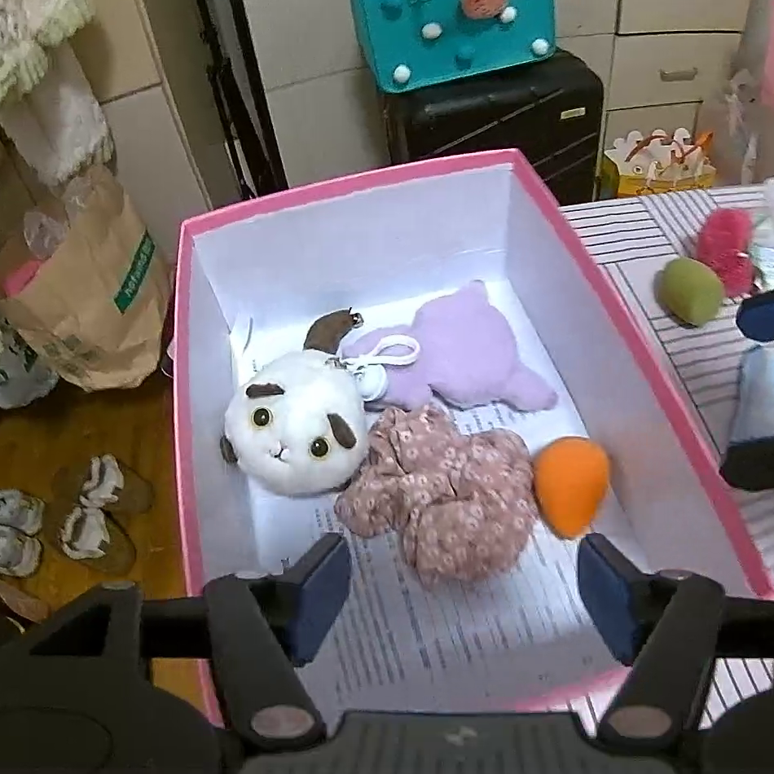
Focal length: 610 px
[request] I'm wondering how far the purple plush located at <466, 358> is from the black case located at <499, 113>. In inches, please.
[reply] 26
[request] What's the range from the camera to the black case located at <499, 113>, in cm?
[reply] 86
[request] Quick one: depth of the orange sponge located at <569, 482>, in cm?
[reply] 30
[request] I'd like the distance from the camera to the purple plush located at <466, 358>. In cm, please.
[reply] 35
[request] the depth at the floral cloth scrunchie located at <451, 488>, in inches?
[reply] 12
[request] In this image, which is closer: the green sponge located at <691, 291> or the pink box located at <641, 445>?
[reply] pink box
